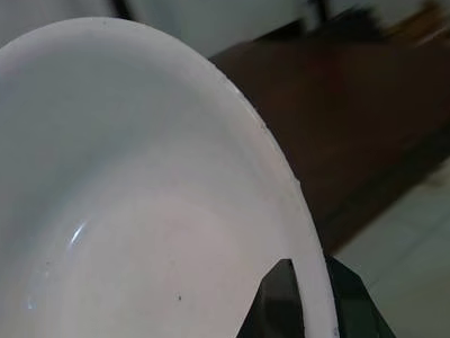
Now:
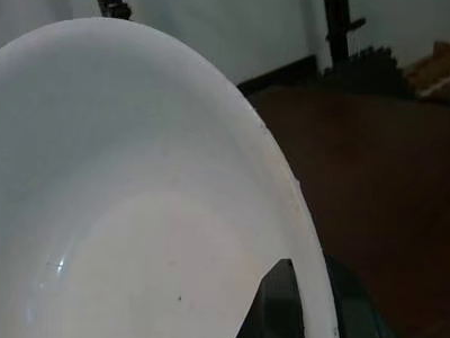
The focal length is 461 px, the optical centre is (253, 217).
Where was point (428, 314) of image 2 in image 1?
[310, 159]
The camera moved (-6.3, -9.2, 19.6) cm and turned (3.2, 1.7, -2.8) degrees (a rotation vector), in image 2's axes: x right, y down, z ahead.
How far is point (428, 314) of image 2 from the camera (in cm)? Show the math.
In image 1: (310, 159)
Lens distortion: small
With the camera's turn undone = (310, 159) rotated by (-3.2, -1.7, 2.8) degrees = (298, 188)
Parallax in x = 298 − 428 = -130 px
Pixels from centre = 298 − 253 = 45 px
Depth = (focal length × move right − pixels from centre × move ahead) / parallax = (461 × (-6.3) − 45 × 19.6) / (-130) = (-2904.3 − 882) / (-130) = -3786.3 / (-130) = 29.1 cm
